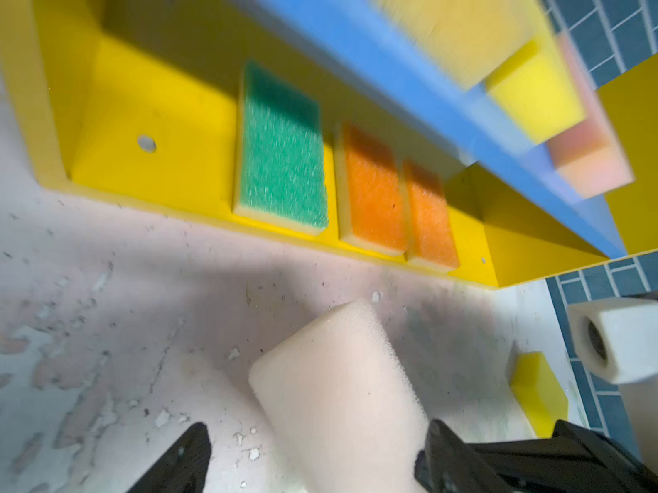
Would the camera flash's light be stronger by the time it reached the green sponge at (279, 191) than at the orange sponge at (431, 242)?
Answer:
yes
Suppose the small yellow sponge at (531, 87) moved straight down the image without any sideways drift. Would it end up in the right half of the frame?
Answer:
yes
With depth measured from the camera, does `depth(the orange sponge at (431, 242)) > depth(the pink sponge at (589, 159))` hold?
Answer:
yes
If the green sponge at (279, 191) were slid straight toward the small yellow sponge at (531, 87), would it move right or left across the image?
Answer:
right
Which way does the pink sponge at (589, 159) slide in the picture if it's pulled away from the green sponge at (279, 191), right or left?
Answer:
right
